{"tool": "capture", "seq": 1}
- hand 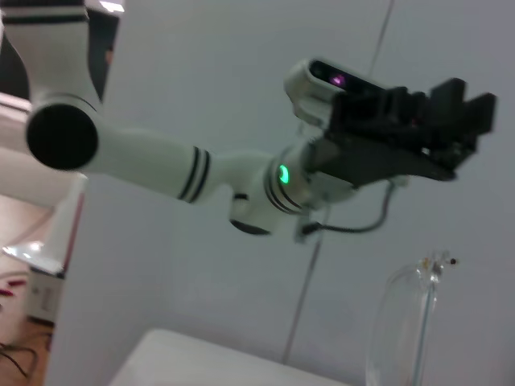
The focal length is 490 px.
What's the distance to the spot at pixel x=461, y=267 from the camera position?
30.3 inches
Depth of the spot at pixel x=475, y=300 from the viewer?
30.5 inches
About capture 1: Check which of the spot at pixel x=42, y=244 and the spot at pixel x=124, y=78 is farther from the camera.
the spot at pixel x=42, y=244
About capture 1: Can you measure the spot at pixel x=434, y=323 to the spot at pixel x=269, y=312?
10.3 inches
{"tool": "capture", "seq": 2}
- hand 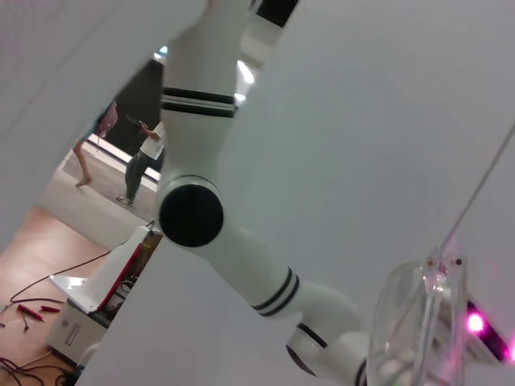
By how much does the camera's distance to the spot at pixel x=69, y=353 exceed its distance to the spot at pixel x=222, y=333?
47.9 inches
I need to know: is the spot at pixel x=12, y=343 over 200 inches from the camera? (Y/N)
N
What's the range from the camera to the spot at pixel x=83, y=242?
122.6 inches
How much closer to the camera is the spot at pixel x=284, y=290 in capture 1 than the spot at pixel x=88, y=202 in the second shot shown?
104.9 inches
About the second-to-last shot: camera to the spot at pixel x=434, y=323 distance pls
30.9 inches
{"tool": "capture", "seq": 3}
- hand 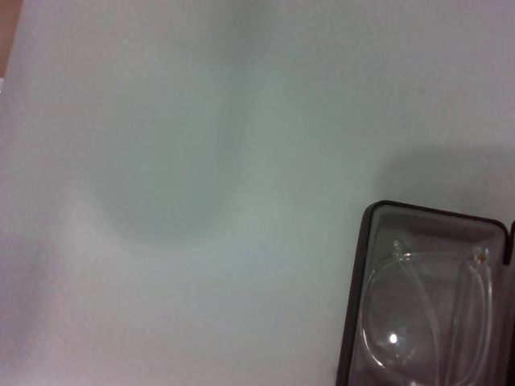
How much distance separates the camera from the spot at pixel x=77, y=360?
9.5 inches
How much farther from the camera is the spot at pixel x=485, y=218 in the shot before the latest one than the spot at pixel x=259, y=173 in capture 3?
18.2 inches
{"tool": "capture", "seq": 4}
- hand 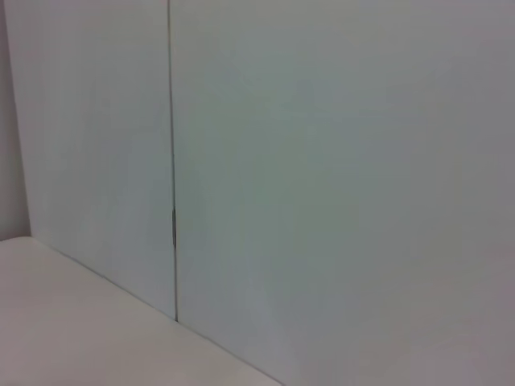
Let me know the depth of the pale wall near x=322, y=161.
17.5 inches
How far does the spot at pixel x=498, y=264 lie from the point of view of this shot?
14.1 inches
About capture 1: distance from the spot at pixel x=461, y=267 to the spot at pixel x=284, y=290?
11.0 inches
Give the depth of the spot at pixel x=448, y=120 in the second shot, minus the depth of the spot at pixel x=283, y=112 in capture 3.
18.7 inches
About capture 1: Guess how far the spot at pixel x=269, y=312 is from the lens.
31.0 inches
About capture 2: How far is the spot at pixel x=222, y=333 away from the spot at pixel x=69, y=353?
58.0 inches
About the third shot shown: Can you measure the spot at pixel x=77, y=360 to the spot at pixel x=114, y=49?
6.1 inches
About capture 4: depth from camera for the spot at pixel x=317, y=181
17.8 inches
